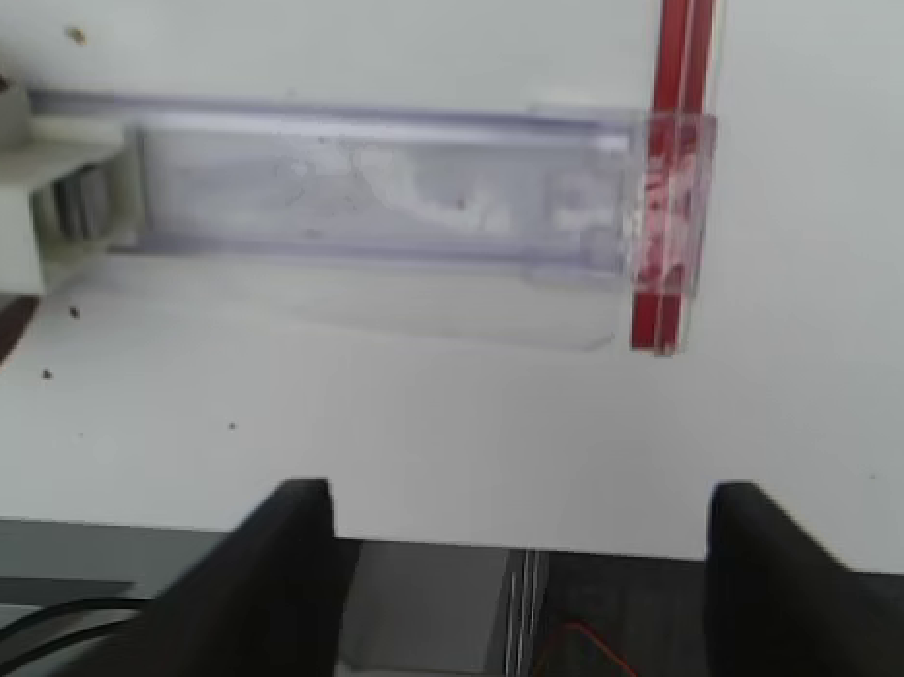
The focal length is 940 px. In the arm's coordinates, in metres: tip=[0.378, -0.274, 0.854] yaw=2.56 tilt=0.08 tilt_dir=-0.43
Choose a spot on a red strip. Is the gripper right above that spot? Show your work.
Red strip: pixel (676, 53)
Spot straight below the gripper: (555, 285)
Gap right in the picture ≈ 0.023 m
Gap up in the picture ≈ 0.049 m
Picture right, in the arm's axes = (cos(yaw), sin(yaw)) = (cos(2.56), sin(2.56)) = (-0.836, 0.549)
Picture up, in the arm's axes = (-sin(yaw), cos(yaw)) = (-0.549, -0.836)
Move = gap right * picture right + gap up * picture up = 0.023 * (-0.836, 0.549) + 0.049 * (-0.549, -0.836) = (-0.046, -0.028) m
New position = tip + move = (0.378, -0.274) + (-0.046, -0.028) = (0.332, -0.302) m
Distance to move = sqrt((-0.046)^2 + (-0.028)^2) = 0.054 m
Lined up (within 0.02 m)? 0.054 >= 0.02, so no
